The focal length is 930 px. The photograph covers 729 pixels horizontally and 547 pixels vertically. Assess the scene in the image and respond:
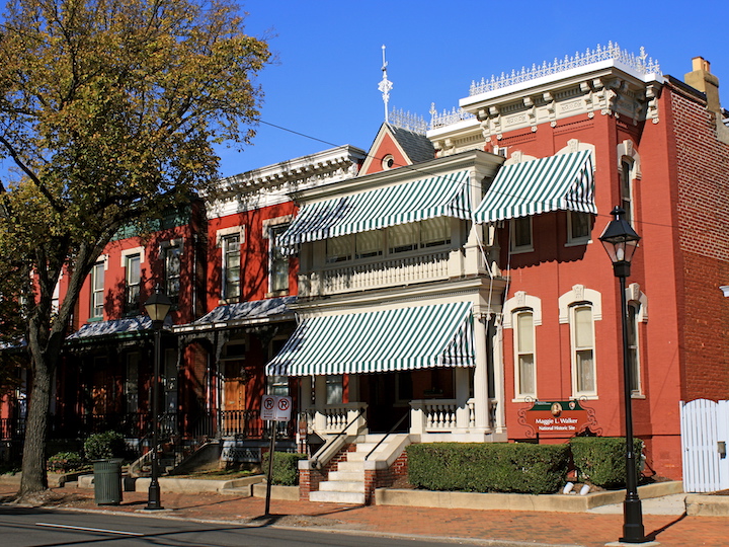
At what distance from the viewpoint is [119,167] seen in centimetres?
2321

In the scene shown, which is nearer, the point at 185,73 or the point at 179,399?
the point at 185,73

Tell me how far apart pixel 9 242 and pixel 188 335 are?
7671 mm

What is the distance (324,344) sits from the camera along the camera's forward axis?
24.7 m

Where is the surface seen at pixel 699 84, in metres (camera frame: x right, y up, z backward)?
(8.95, 5.05, -24.68)

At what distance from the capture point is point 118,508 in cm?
2206

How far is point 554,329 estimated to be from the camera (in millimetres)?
22169

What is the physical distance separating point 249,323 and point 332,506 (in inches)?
321

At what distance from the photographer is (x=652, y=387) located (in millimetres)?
21691

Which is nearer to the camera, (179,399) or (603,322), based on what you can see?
(603,322)

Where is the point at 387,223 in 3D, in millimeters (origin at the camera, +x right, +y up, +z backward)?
(571, 1255, -23243)

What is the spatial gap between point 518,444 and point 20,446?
22.3 meters

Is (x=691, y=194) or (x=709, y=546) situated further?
(x=691, y=194)

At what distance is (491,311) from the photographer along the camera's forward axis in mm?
22743

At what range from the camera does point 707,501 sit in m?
16.9

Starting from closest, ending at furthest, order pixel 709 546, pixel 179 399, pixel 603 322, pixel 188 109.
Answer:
pixel 709 546 < pixel 603 322 < pixel 188 109 < pixel 179 399

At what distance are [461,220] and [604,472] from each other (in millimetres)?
7149

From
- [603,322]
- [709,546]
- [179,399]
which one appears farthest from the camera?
[179,399]

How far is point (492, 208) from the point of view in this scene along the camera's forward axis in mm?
22025

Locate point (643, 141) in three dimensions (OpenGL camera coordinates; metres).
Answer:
(6.92, 3.28, -22.92)

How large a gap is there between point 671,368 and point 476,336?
4.58m

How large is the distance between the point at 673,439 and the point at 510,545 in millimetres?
8232

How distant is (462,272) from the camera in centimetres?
2277
